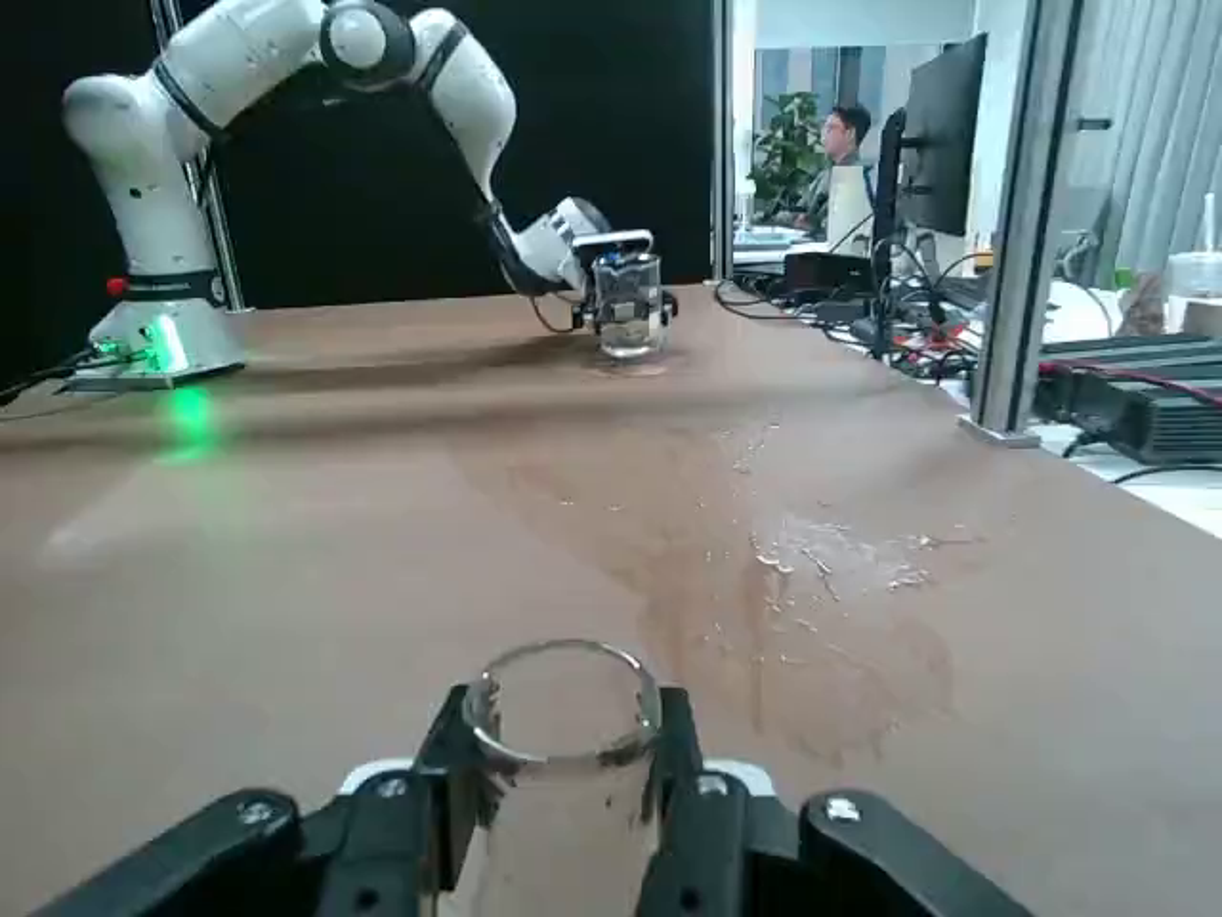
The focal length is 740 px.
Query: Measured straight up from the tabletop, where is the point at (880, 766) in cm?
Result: 0.0
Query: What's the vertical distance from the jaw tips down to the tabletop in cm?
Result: 14.0
